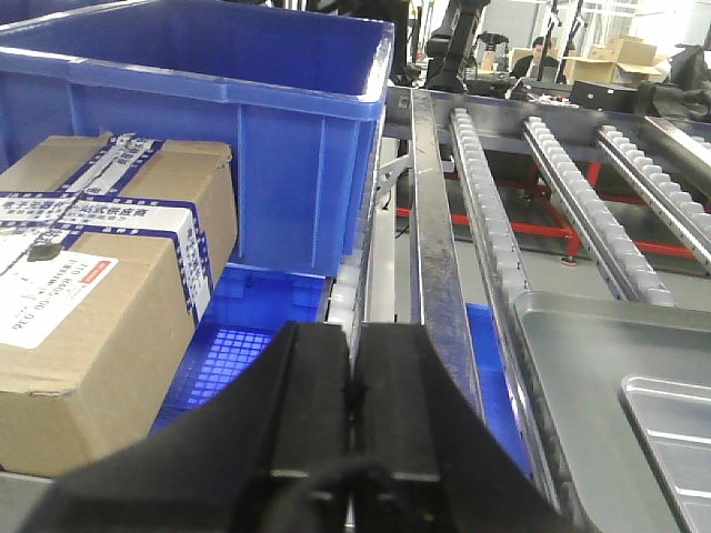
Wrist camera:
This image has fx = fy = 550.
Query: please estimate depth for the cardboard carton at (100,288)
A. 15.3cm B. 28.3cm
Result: B
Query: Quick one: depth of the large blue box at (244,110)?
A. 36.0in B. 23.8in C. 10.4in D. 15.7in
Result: D
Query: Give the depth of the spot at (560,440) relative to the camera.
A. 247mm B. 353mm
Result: B
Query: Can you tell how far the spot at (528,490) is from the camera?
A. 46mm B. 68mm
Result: B
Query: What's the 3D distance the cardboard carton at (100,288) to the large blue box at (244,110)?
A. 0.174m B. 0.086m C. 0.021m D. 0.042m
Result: A
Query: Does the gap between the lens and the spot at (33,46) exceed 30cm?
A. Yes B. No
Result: A
